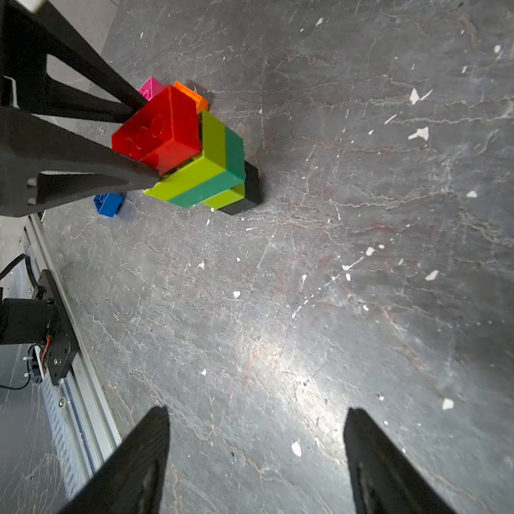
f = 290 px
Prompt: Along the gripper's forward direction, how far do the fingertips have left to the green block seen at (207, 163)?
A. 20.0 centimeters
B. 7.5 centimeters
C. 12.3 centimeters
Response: C

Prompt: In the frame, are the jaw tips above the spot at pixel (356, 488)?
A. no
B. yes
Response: B

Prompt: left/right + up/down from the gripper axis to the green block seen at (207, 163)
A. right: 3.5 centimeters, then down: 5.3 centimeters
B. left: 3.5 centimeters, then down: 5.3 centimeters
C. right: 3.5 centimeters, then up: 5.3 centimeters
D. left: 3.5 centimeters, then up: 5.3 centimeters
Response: D

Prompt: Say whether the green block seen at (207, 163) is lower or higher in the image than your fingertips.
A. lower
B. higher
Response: B

